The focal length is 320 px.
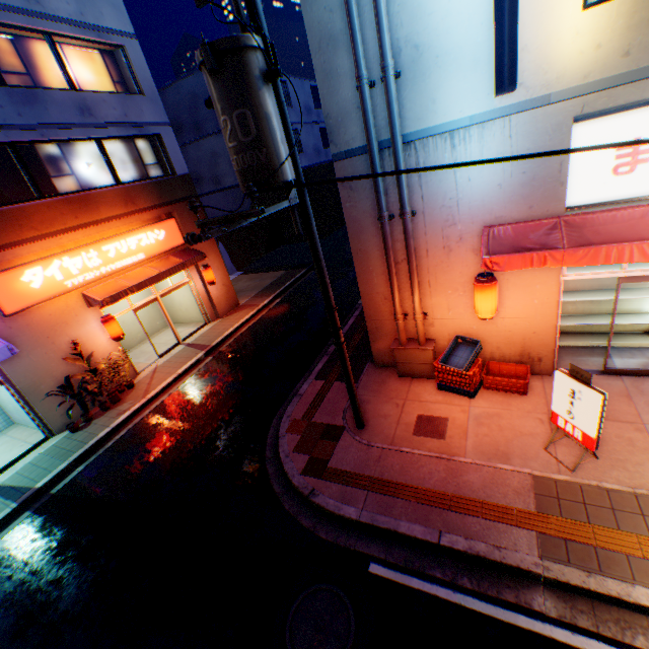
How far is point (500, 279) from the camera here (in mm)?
7141

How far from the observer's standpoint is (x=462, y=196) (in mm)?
6645

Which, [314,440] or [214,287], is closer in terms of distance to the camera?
[314,440]

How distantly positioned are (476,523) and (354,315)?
879 centimetres

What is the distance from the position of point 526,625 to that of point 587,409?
124 inches

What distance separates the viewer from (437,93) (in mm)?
5992

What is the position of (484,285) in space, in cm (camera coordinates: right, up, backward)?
(325, 80, -661)

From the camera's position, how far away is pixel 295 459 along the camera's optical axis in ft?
24.1

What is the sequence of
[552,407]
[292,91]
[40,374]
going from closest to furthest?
[552,407], [40,374], [292,91]

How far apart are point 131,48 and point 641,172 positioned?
16784 mm

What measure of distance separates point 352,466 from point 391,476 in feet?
2.79

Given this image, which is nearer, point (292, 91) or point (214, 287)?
point (214, 287)

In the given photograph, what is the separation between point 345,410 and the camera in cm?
841

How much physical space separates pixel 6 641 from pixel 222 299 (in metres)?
13.0

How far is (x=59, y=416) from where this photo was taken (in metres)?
10.6

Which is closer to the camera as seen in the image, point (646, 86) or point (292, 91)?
point (646, 86)

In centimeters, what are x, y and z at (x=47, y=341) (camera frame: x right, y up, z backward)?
(-886, -53, -1037)

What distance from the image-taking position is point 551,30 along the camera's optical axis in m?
5.05

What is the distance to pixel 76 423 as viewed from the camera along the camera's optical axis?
10492 mm

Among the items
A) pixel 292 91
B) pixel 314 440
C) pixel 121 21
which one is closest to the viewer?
pixel 314 440

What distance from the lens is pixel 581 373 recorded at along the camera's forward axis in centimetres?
514

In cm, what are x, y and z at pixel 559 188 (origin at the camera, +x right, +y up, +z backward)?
(431, 250, -595)

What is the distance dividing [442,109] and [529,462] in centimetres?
677
